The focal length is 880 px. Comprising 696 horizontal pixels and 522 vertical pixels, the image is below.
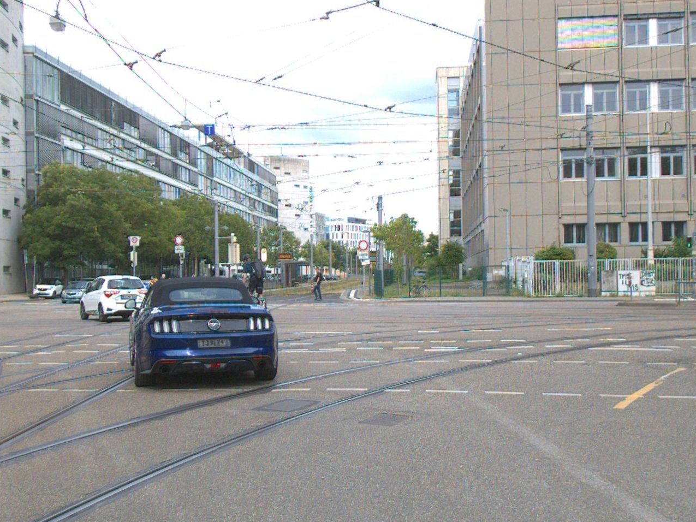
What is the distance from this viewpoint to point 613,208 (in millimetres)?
65301

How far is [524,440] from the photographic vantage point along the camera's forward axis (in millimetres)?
7770

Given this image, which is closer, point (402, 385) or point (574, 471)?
point (574, 471)

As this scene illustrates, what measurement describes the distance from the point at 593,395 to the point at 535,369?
6.93 feet

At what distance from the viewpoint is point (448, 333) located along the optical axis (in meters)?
19.4

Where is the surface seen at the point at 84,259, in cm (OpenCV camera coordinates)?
(-2271, -12, 7540)

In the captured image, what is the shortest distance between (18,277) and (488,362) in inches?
2630

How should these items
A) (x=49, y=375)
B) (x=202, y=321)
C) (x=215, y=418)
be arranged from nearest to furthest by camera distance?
(x=215, y=418) < (x=202, y=321) < (x=49, y=375)

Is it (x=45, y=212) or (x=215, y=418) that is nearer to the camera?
(x=215, y=418)

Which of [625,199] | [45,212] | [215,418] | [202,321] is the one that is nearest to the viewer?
[215,418]

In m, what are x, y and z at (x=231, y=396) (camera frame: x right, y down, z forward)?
(-1.38, 1.52, 10.39)

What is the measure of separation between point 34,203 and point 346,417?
2775 inches

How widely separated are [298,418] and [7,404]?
3.55 m

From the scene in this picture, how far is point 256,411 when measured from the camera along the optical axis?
9104 millimetres

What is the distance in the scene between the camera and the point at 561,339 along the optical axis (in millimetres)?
17007

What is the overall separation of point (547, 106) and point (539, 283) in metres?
20.0

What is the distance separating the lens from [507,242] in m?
66.0

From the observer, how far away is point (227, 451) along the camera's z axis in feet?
23.3

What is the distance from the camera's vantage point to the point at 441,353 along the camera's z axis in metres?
15.0

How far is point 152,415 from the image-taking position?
9063 mm

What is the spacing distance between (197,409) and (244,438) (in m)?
1.68

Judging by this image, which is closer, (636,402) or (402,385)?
(636,402)

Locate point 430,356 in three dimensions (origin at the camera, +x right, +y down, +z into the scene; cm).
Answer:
(137, 150, 1457)
